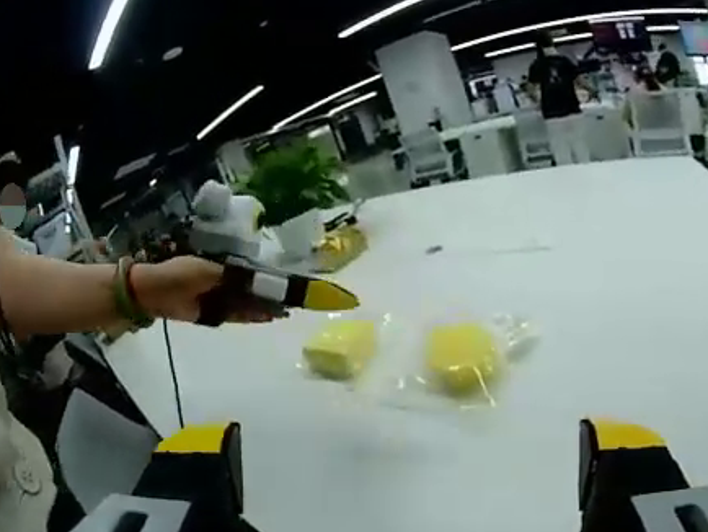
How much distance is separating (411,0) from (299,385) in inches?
181.56

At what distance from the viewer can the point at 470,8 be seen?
14.274 ft

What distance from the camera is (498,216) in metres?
0.771

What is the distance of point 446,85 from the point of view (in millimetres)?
5121

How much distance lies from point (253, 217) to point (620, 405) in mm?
411

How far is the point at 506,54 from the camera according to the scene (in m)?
4.614

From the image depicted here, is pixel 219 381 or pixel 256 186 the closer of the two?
pixel 219 381

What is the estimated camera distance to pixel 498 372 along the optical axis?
13.46 inches

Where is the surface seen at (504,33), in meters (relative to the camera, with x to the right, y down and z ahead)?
(2.329, -3.948, 4.392)

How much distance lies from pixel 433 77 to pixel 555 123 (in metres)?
3.375

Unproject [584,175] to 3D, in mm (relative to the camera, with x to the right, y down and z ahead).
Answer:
(662, -275, 817)

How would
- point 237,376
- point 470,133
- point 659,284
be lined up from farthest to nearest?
1. point 470,133
2. point 237,376
3. point 659,284

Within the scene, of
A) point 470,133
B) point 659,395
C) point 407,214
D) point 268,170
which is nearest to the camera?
point 659,395

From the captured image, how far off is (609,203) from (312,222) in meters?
0.787

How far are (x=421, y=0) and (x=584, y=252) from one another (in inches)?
178.92

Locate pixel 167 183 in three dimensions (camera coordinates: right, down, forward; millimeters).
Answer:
(-3285, -1412, 5247)

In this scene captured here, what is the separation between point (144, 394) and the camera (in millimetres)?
637

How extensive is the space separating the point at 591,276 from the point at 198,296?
0.509 meters

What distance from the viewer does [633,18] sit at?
1745 mm

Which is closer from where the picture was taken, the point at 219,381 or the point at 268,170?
the point at 219,381

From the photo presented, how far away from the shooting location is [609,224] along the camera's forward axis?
0.517 meters

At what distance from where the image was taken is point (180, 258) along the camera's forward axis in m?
0.324

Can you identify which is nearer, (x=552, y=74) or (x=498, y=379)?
(x=498, y=379)
